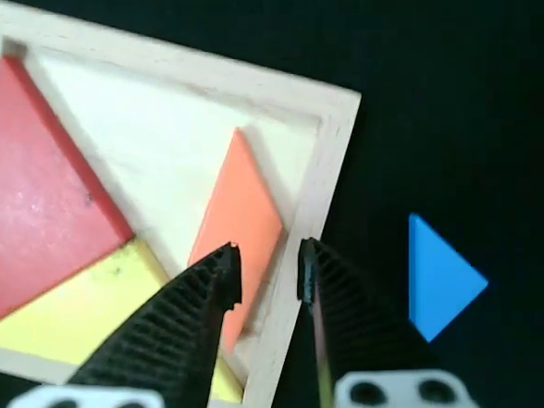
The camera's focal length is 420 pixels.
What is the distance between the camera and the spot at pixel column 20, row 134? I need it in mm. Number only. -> 137
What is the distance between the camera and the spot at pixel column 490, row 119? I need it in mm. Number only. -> 139
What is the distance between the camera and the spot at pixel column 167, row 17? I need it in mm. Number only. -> 136
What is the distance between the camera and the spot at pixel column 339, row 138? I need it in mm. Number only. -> 136
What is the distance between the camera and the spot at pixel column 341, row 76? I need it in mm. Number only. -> 138
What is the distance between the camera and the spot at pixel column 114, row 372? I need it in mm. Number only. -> 81
